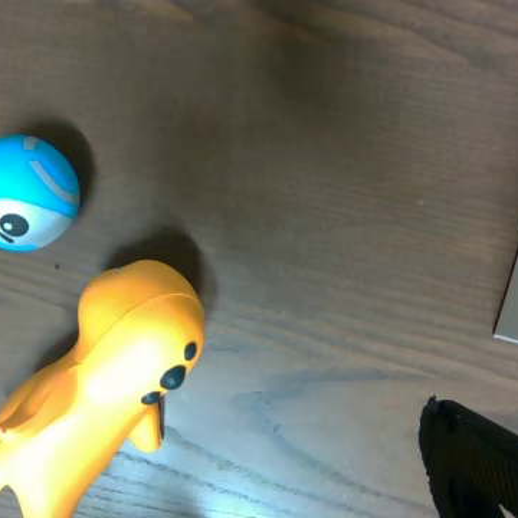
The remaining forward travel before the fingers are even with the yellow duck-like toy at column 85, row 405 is 9 centimetres.
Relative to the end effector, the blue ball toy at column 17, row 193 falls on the left.
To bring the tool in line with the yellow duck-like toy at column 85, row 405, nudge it left.
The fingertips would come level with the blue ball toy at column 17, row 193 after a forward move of 14 centimetres.
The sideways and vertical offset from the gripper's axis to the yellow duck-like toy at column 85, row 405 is 5 centimetres left and 8 centimetres down.
